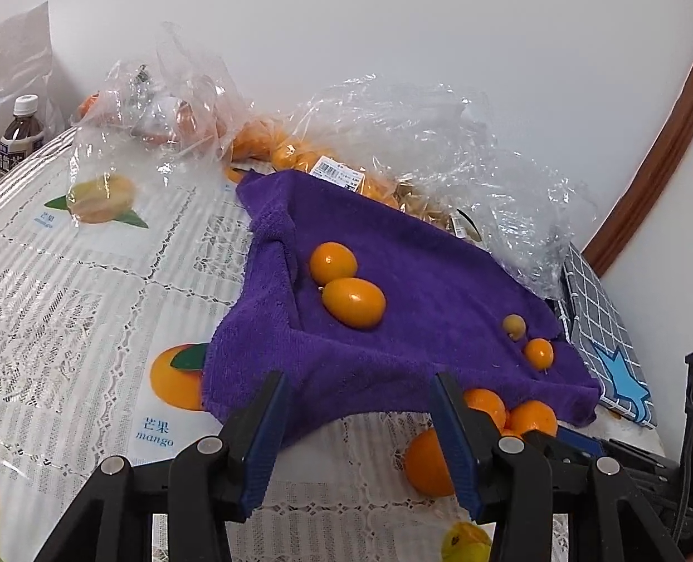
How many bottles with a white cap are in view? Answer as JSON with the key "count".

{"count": 1}

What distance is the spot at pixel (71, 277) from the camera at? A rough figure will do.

roughly 0.15 metres

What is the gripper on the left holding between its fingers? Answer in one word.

Nothing

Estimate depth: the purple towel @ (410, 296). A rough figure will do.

roughly 0.30 metres

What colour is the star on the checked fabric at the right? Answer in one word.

Blue

